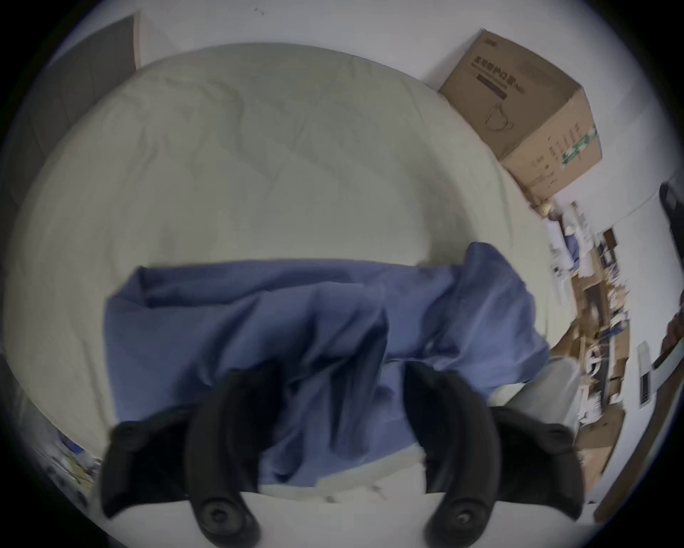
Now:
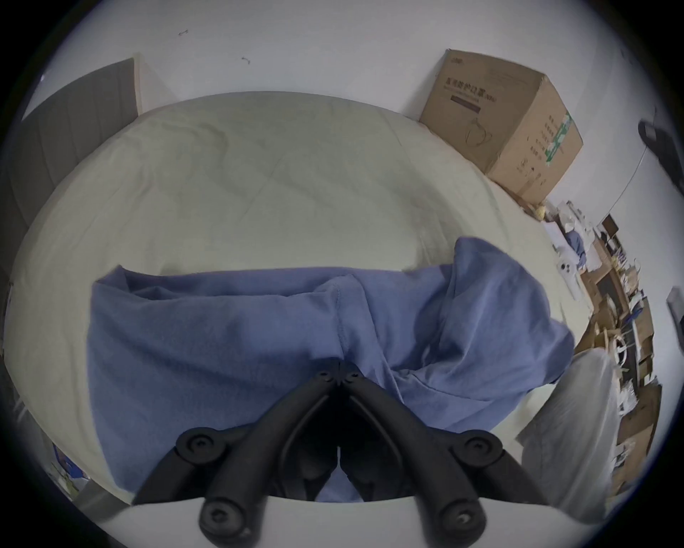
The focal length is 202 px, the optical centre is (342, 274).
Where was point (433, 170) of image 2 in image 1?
[451, 153]
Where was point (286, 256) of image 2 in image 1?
[311, 243]
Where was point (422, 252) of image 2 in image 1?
[435, 245]
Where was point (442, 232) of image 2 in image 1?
[456, 226]
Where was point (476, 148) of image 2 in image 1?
[495, 133]
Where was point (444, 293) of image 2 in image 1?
[449, 291]
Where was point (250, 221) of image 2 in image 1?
[273, 201]
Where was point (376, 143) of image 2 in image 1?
[398, 116]
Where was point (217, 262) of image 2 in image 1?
[242, 246]
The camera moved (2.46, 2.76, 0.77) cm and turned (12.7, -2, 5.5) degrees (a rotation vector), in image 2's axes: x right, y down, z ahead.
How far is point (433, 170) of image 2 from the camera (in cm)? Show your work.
Match in image 1: (451, 153)
Lens distortion: too large to triangulate
Depth ≈ 36.5 cm
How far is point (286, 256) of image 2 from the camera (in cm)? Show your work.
Match in image 1: (311, 243)
Lens distortion: small
With the camera's turn undone = (311, 243) rotated by (-12.7, 2, -5.5) degrees = (318, 291)
Parallax in y = 291 - 256 = 35 px
Pixels from centre = 291 - 274 = 17 px
Depth = (focal length · move down - pixels from centre · move ahead) / parallax = (202 · 2.76 - 17 · 0.77) / 35 = (557.52 - 13.09) / 35 = 544.43 / 35 = 15.6 cm
